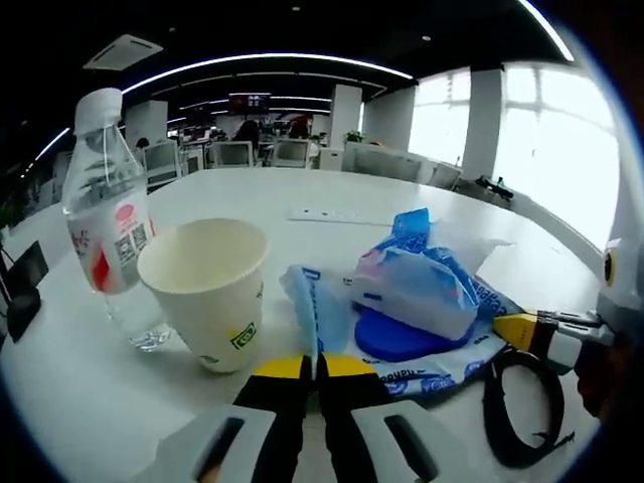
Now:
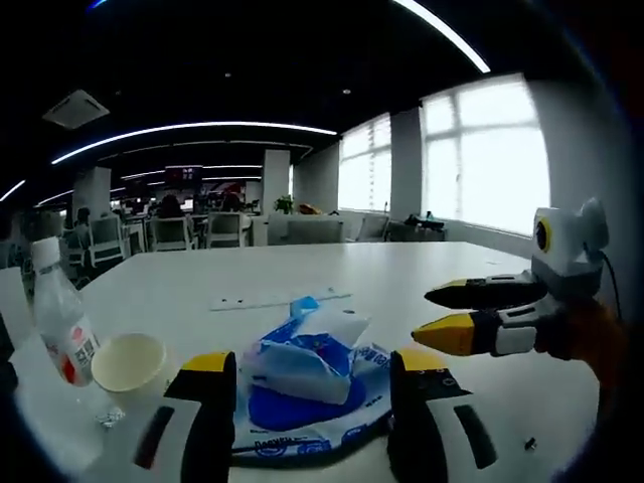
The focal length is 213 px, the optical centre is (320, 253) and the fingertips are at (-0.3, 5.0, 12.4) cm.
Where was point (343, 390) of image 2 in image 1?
[466, 323]
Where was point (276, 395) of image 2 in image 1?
[388, 321]
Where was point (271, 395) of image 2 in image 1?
[383, 320]
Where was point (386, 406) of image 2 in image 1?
[500, 342]
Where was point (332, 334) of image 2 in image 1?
[457, 257]
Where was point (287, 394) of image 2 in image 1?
[401, 321]
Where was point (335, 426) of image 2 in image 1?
[453, 359]
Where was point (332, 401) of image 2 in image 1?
[449, 335]
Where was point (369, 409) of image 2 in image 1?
[480, 345]
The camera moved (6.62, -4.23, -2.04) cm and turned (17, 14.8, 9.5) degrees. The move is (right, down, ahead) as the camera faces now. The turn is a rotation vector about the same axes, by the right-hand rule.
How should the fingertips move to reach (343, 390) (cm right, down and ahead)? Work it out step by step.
Same point in image 1: (466, 323)
Lens distortion: too large to triangulate
Depth by eye ≈ 15.3 cm
Right of the camera ≈ 2.0 cm
Down from the camera ≈ 11.6 cm
From the fingertips = (right, down, depth) − fingertips = (2.0, 11.6, 15.3) − (-0.3, 5.0, 12.4) = (2.3, 6.6, 2.9) cm
If I closed now, would that point be between the fingertips? no
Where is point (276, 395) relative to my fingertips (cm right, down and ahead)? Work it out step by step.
Same point in image 1: (388, 321)
Lens distortion: too large to triangulate
Depth by eye ≈ 16.2 cm
Right of the camera ≈ -4.1 cm
Down from the camera ≈ 13.2 cm
From the fingertips = (right, down, depth) − fingertips = (-4.1, 13.2, 16.2) − (-0.3, 5.0, 12.4) = (-3.8, 8.2, 3.8) cm
If I closed now, would that point be between the fingertips? no
